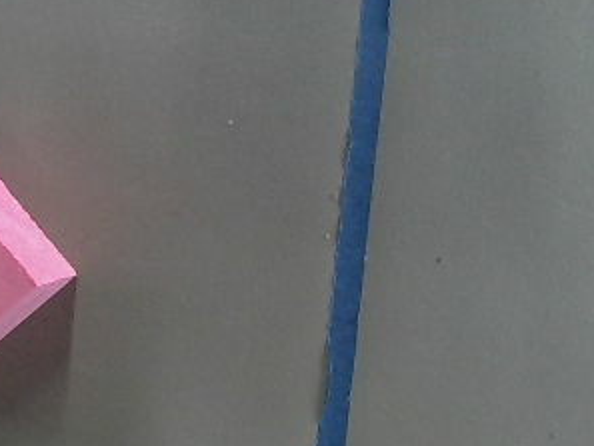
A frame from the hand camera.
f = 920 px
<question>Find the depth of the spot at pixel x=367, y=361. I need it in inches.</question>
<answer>approx. 12.8 inches</answer>
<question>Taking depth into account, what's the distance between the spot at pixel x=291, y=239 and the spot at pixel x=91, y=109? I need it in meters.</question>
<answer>approx. 0.083 meters</answer>
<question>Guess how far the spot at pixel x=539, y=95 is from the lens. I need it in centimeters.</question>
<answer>approx. 32.8 centimeters</answer>
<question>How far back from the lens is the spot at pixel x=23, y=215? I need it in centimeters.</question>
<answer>approx. 31.0 centimeters</answer>
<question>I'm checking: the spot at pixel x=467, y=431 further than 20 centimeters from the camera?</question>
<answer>yes</answer>
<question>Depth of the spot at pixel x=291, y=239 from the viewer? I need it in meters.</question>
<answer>approx. 0.323 meters</answer>
